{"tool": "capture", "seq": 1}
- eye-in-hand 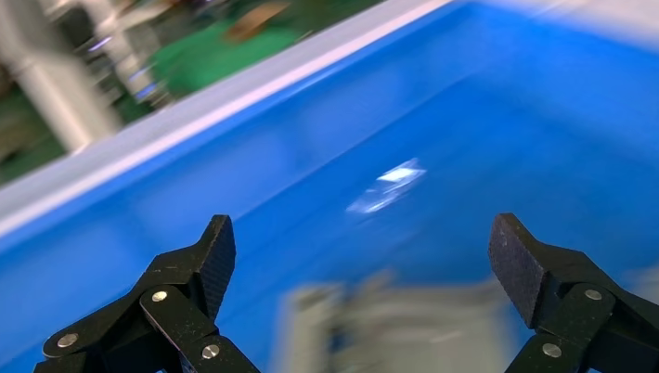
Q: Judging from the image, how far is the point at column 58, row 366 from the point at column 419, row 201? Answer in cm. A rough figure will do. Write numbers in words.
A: twenty-six centimetres
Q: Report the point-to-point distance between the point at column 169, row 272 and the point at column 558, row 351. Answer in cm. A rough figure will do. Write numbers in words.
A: ten centimetres
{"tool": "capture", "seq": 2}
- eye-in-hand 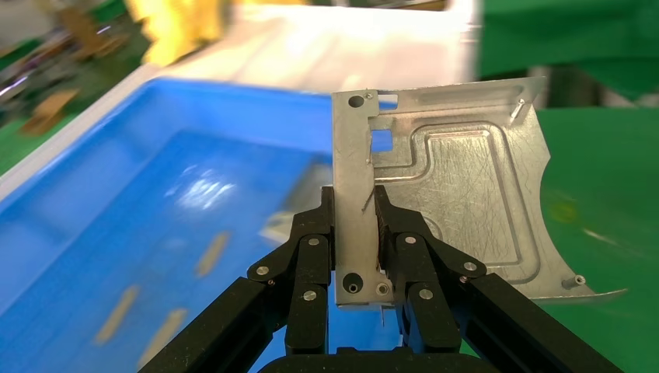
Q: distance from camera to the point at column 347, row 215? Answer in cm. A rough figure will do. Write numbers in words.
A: sixteen centimetres
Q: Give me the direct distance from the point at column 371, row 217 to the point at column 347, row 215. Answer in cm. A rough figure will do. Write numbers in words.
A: one centimetre
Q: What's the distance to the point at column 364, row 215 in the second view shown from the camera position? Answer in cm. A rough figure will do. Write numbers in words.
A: sixteen centimetres
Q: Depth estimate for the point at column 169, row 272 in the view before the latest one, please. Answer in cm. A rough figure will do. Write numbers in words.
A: twelve centimetres
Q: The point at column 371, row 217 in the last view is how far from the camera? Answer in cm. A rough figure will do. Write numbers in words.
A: fifteen centimetres
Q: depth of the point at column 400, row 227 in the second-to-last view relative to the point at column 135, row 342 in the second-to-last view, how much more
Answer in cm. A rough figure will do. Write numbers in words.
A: twenty centimetres
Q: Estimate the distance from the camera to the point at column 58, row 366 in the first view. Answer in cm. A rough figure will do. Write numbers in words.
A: nine centimetres
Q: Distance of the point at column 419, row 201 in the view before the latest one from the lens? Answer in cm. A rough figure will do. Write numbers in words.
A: thirty-one centimetres
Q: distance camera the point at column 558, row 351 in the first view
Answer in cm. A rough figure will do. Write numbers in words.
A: eight centimetres
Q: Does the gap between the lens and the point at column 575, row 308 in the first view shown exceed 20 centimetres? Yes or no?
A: no
